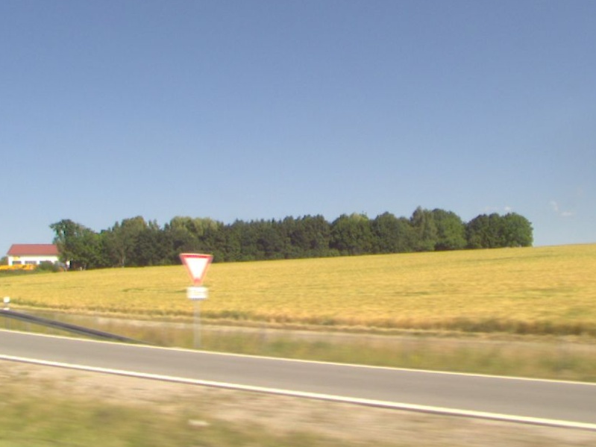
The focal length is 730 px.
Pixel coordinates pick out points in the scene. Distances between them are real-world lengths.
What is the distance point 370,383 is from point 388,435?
190 inches

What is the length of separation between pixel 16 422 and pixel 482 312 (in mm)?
29991

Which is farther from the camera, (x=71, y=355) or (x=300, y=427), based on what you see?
(x=71, y=355)

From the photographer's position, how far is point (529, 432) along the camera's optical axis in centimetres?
813

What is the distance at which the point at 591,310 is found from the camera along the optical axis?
118 feet

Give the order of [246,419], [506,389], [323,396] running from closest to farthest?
[246,419] < [323,396] < [506,389]

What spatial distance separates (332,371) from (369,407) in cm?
574

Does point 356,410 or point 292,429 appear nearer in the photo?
point 292,429

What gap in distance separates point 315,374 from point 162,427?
17.0 feet

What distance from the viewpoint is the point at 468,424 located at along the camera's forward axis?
28.8ft

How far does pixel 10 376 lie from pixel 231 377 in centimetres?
442

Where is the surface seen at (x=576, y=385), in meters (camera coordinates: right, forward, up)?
(5.18, 13.36, -2.88)

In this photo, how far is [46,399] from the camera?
1231cm

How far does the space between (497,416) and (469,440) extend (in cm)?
147

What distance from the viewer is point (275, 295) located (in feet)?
209

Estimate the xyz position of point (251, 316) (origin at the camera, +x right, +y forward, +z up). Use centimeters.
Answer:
(-318, 4867, -595)

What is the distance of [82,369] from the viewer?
589 inches

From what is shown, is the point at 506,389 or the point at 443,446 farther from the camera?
the point at 506,389

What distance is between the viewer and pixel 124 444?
974cm

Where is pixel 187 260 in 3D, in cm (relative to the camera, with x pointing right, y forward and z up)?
(-368, 2448, -122)

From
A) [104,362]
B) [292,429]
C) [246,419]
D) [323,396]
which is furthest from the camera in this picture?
[104,362]

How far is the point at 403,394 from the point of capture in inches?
453

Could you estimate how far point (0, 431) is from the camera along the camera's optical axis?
1126cm
